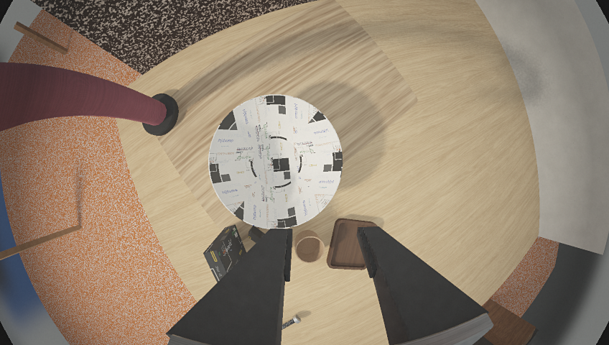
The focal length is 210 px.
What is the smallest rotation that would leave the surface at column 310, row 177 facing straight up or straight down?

52°

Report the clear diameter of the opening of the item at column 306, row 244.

2.0 in

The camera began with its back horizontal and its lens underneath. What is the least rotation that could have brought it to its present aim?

7°

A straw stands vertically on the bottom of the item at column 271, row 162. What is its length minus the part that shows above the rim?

3.2 in

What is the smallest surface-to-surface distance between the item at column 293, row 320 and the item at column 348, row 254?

5.9 in

